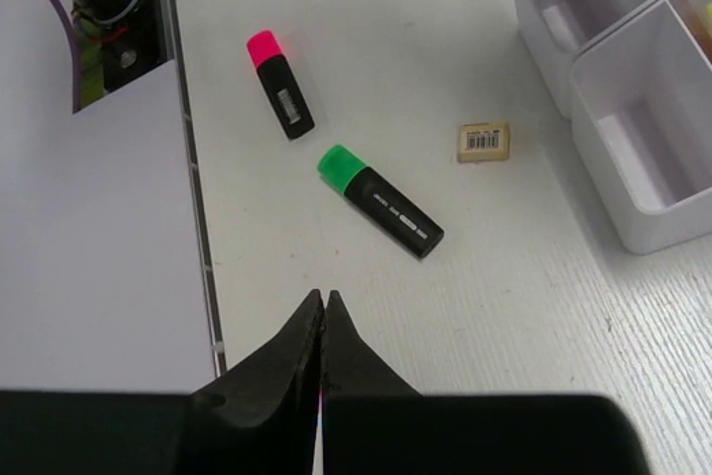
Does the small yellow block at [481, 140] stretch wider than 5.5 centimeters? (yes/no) No
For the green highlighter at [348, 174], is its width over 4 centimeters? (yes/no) No
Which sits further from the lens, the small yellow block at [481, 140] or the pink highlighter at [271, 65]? The pink highlighter
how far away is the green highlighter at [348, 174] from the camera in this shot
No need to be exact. 38 centimeters
